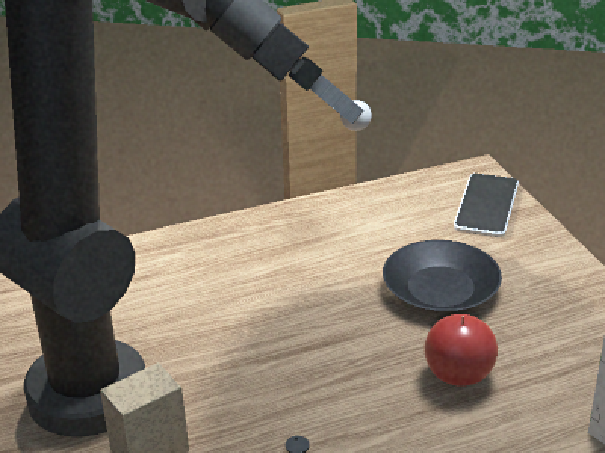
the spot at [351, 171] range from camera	114.7 inches
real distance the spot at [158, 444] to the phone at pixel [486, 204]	24.7 inches
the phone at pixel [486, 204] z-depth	60.4 inches
